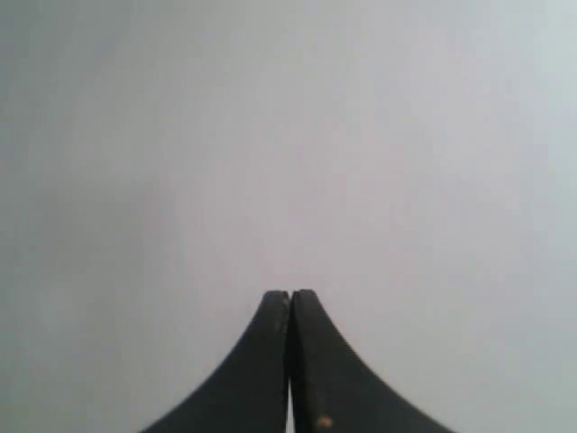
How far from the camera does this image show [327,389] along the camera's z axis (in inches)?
2.83

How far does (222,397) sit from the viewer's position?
0.070 m

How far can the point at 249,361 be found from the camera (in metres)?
0.081

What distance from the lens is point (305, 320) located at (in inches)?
3.79

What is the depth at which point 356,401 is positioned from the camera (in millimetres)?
68

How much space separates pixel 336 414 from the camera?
6.4 centimetres

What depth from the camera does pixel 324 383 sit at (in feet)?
0.242
